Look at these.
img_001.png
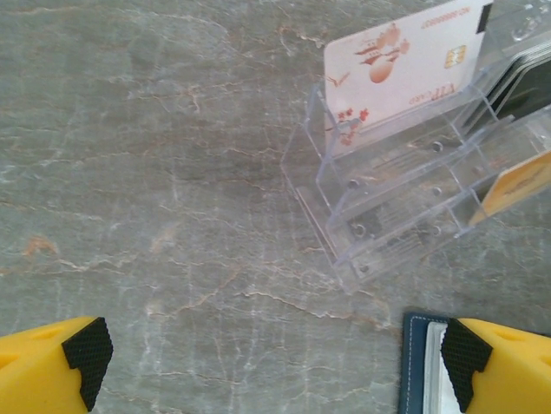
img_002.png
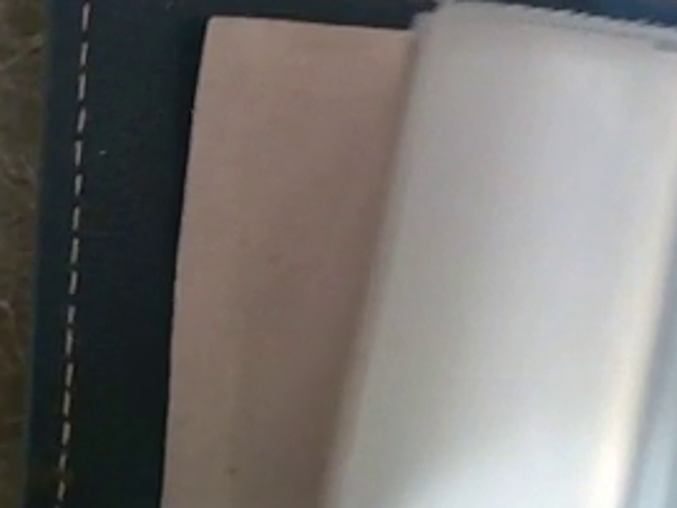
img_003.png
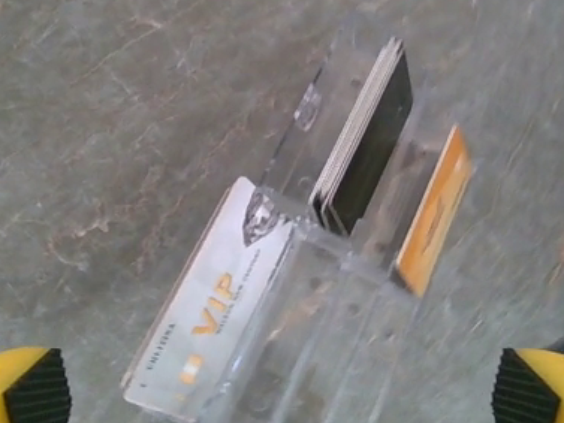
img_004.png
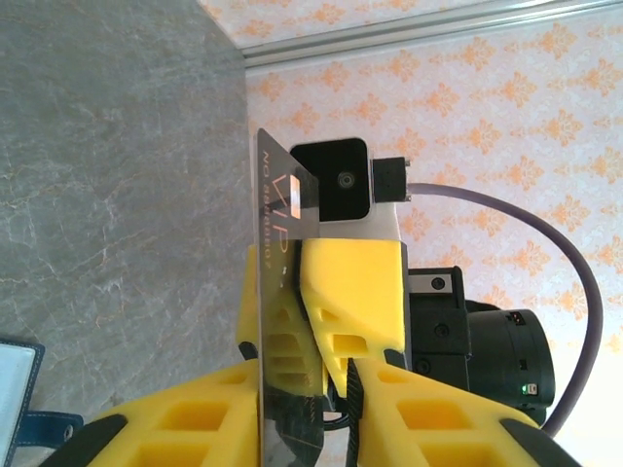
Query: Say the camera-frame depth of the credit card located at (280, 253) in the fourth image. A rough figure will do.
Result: Approximately 4 inches
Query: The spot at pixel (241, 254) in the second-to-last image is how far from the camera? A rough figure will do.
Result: Approximately 10 inches
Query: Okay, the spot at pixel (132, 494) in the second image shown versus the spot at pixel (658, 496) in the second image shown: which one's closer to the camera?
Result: The spot at pixel (132, 494) in the second image shown
